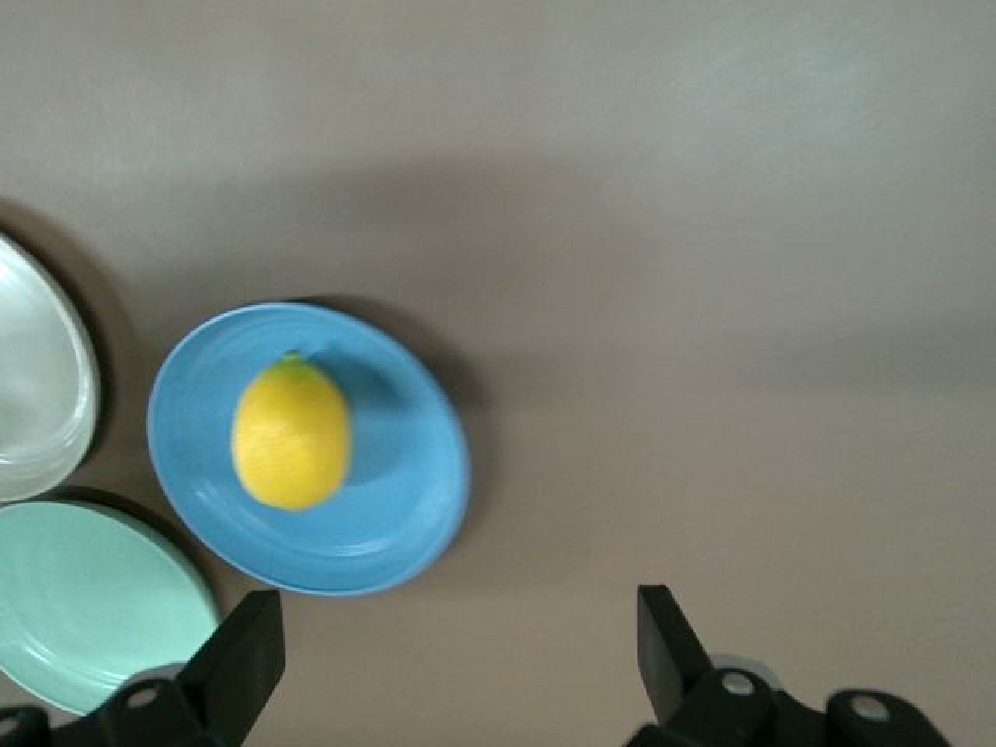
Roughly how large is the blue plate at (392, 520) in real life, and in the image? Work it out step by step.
True size ≈ 19.7 cm
Opposite edges: (158, 374), (458, 523)
Size in the image = √((458 − 158)² + (523 − 374)²) = 335 px
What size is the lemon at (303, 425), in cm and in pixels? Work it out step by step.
True size ≈ 7.2 cm
Opposite edges: (242, 487), (338, 391)
Size in the image = √((338 − 242)² + (487 − 391)²) = 136 px
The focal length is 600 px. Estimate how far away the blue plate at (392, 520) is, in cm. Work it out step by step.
Depth = focal length × true size / size in the image = 600 × 19.7 / 335 = 35.3 cm
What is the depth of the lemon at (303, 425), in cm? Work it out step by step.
Depth = focal length × true size / size in the image = 600 × 7.2 / 136 = 31.8 cm
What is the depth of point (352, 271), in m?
0.343
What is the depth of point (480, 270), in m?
0.334
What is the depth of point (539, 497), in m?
0.381
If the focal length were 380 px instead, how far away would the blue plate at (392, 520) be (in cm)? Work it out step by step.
Depth = focal length × true size / size in the image = 380 × 19.7 / 335 = 22.3 cm
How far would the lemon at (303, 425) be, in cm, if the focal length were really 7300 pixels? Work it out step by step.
Depth = focal length × true size / size in the image = 7300 × 7.2 / 136 = 386.5 cm
